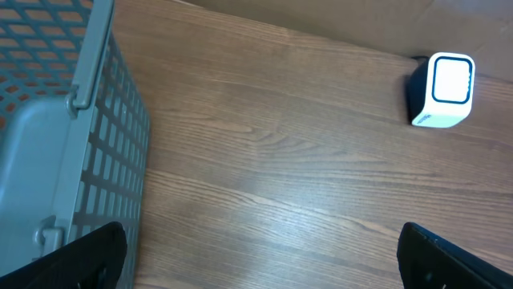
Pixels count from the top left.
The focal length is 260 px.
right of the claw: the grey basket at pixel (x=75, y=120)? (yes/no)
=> No.
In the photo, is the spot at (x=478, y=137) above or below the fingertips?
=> Above.
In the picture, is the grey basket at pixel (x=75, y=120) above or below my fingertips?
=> Above.
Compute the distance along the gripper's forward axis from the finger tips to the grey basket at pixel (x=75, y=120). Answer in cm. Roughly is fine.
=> 13 centimetres.
